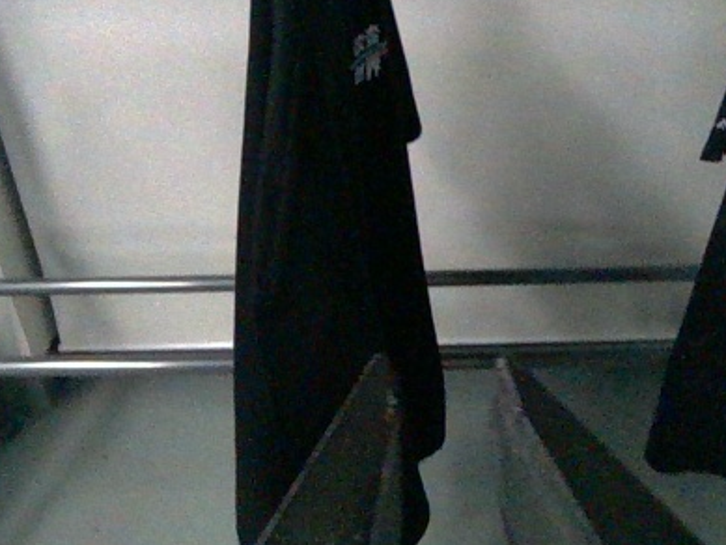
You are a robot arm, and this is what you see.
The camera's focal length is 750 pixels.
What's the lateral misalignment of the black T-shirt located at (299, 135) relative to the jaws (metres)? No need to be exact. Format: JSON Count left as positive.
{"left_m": 0.04}
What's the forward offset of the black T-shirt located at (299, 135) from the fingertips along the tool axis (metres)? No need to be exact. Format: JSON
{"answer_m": 0.21}
